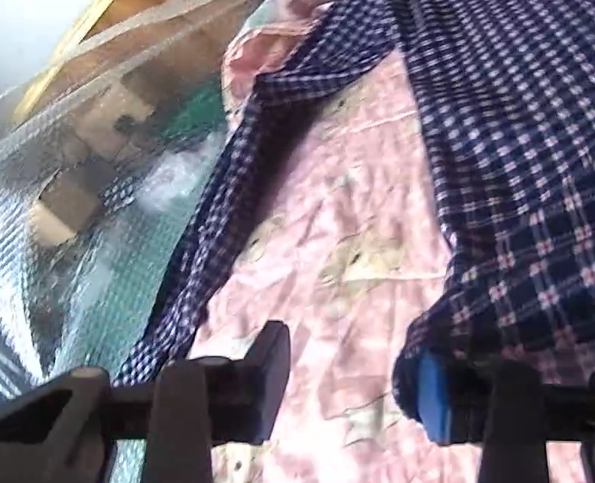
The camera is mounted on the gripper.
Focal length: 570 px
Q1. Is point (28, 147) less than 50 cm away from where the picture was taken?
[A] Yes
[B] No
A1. B

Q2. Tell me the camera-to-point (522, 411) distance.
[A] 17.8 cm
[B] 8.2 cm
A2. B

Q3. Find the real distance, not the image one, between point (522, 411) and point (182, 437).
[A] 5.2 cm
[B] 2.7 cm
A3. A

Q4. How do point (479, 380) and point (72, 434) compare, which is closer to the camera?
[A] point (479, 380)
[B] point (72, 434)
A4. B

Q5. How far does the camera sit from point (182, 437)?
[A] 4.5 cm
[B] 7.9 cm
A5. B

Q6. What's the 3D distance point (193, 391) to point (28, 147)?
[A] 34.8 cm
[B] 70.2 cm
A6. B

